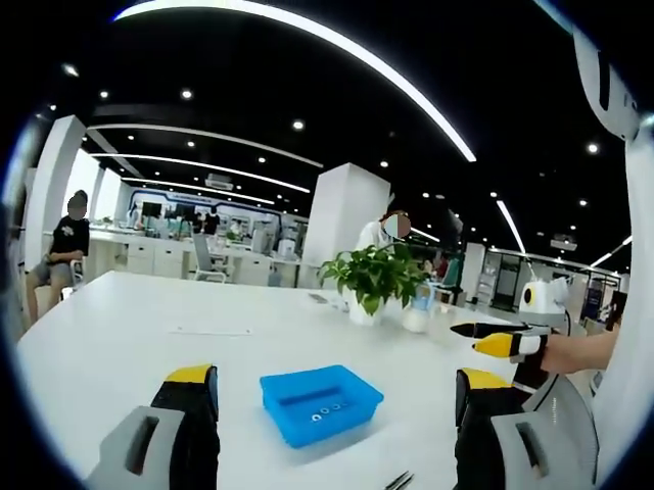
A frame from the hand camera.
Operator: Tell me the distance from the viewpoint to the container at (319, 401).
Robot: about 0.326 meters
Operator: Is the surface at (401, 276) more distant from the camera than 1.1 meters? Answer yes or no.
Robot: no
Operator: Estimate how far from the lens the surface at (200, 179) is.
Robot: about 4.611 meters
Operator: I need the actual distance from the surface at (499, 214) to the container at (319, 401), not the on-screen one.
Robot: about 4.833 meters
Operator: The surface at (177, 266) is how far from the camera?
Robot: about 2.009 meters
Operator: Need to know the nearer one: the surface at (406, 254) or the surface at (239, 385).
Robot: the surface at (239, 385)
